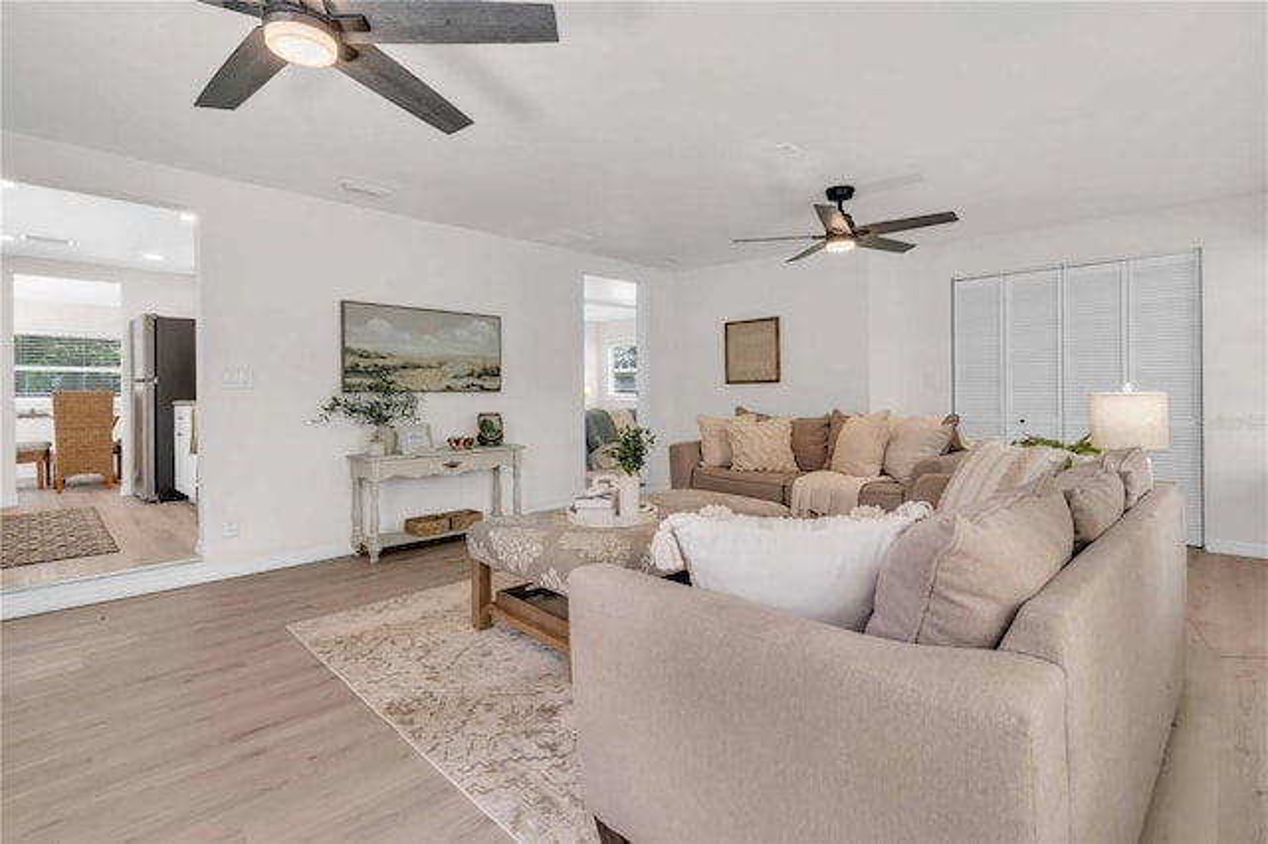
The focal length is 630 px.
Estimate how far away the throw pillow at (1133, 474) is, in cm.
200.4
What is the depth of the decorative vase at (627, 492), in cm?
292.8
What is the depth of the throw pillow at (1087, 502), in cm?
153.9
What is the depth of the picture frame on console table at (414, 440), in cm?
452.7
